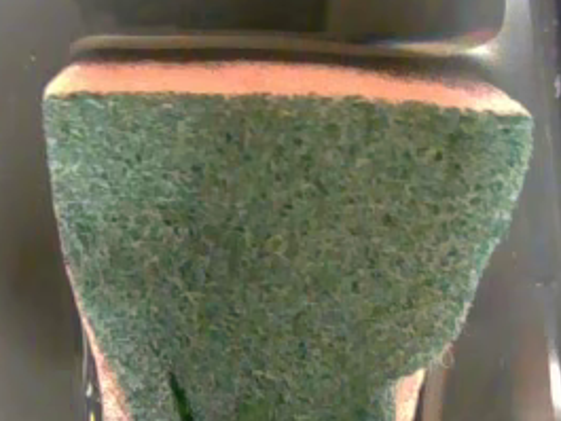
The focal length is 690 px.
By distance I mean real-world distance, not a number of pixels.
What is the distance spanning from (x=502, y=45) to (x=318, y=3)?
27 mm

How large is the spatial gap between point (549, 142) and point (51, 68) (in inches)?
2.87

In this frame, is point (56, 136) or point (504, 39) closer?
point (56, 136)

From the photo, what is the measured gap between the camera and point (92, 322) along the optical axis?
8.2 cm

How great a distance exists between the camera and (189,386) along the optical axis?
8.2 cm

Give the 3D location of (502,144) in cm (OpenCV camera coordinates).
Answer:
(2.4, -0.7, 7.7)

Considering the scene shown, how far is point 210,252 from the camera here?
0.252ft

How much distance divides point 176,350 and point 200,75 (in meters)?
0.03

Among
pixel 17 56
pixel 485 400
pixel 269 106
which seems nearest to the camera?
pixel 269 106

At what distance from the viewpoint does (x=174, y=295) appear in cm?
7.8

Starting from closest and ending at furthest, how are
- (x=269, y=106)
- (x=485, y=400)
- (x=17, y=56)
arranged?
(x=269, y=106)
(x=17, y=56)
(x=485, y=400)

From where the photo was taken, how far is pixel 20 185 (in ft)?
0.33

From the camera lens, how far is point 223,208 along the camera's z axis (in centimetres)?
7.6

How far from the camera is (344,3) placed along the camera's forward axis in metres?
0.10

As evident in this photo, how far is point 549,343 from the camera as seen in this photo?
11.5cm

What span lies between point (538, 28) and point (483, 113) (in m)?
0.03

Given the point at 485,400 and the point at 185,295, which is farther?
the point at 485,400

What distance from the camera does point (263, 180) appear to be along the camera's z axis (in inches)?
2.96

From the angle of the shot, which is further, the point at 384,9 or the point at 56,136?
the point at 384,9

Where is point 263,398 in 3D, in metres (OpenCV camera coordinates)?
(-0.002, 0.023, 0.082)

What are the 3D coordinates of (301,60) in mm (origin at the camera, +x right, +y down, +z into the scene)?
(3, -21, 97)

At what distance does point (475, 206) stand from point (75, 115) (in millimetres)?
45

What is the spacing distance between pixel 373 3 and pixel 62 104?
0.05 metres
